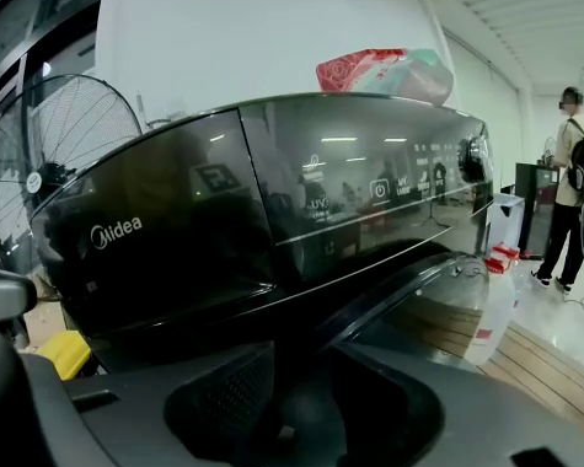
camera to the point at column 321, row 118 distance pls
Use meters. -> 0.116 meters from the camera.
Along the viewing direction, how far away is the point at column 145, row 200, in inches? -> Around 4.0 inches.
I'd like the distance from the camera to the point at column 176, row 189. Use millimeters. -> I'd say 105 millimeters.
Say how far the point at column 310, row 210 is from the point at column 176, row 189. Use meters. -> Roughly 0.087 meters in a straight line.
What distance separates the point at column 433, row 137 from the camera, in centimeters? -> 14.5 centimeters from the camera.
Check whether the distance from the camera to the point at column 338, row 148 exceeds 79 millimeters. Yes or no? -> Yes
